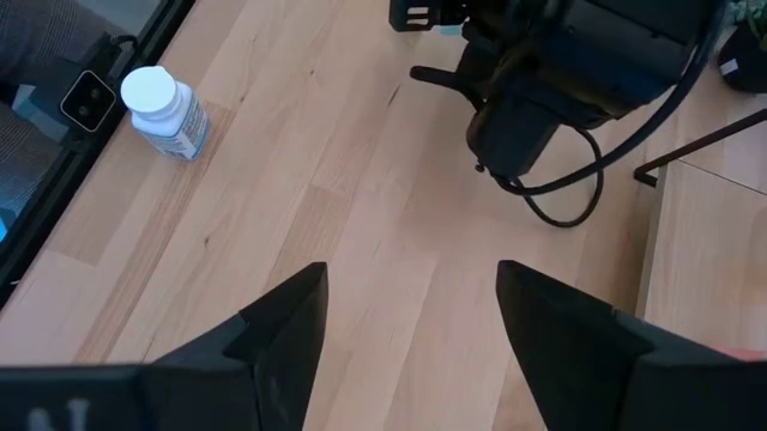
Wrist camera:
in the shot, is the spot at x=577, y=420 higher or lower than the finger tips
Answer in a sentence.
In the shot, the spot at x=577, y=420 appears lower than the finger tips.
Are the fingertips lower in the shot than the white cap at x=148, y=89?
Yes.
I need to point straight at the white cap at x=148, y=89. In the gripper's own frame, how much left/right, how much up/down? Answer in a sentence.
Move 19.0cm left and 4.1cm up.
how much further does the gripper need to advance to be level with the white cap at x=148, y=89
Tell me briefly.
About 21.7cm along the axis.
